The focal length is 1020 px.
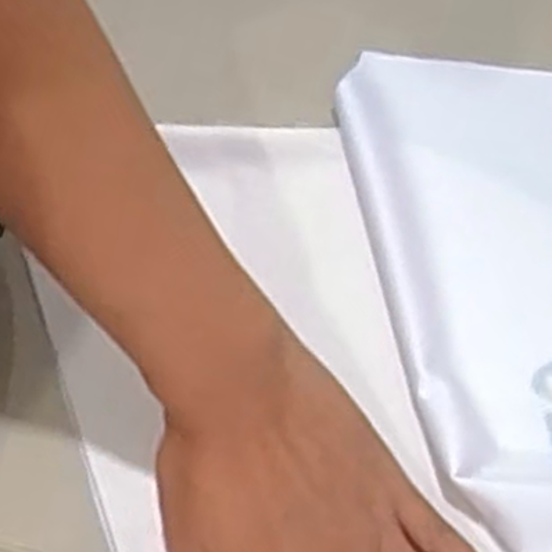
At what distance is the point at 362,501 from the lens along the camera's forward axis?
1.365 ft

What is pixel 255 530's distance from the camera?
15.82 inches

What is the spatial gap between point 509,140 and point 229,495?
233mm

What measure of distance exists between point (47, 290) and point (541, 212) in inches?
9.69

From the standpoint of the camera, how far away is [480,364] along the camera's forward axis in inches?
18.36

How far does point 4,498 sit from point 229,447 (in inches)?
4.85

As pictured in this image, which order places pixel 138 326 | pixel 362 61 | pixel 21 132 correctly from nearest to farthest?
pixel 21 132
pixel 138 326
pixel 362 61

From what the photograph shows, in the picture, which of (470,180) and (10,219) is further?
(470,180)

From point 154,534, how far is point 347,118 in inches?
8.88

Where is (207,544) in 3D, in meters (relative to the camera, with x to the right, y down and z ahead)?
(-0.027, 0.106, 0.402)

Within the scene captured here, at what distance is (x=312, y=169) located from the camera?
0.504m

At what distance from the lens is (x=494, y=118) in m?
0.514

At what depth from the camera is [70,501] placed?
46.0 centimetres

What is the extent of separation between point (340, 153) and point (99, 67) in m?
0.202

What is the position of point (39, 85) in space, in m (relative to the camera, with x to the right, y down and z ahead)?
(-0.070, -0.057, 0.314)

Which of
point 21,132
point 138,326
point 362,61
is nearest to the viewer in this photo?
point 21,132

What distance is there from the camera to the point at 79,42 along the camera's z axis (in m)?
0.319

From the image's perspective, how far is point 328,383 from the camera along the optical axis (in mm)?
427

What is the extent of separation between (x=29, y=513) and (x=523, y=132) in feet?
0.980

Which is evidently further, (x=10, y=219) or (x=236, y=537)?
(x=236, y=537)

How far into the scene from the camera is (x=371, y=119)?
52.0 centimetres

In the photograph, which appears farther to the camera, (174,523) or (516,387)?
(516,387)

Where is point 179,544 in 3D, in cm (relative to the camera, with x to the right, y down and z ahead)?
(-3.8, 10.7, 40.6)
